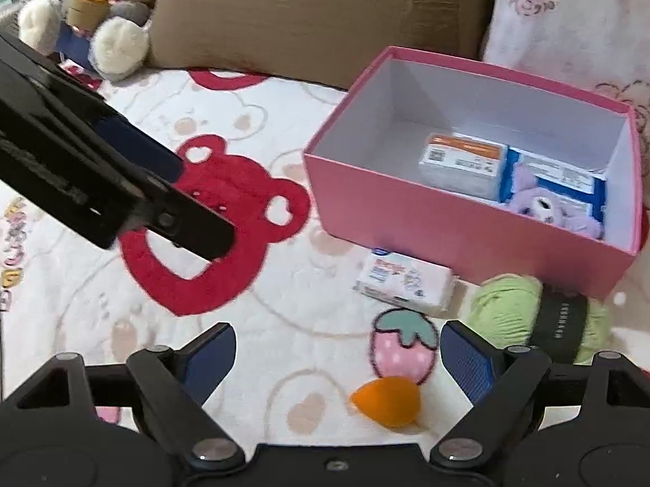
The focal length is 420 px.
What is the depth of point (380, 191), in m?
0.33
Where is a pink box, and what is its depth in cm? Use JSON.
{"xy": [453, 234], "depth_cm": 32.5}
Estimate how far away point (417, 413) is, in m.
0.29
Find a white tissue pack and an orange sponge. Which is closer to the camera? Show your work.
White tissue pack: at (402, 276), depth ≈ 36.0 cm
Orange sponge: at (388, 401), depth ≈ 28.7 cm
Comparison: 28.7 < 36.0
Closer: orange sponge
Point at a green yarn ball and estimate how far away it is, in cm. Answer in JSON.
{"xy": [530, 308], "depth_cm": 27.3}
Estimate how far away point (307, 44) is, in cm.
53.4
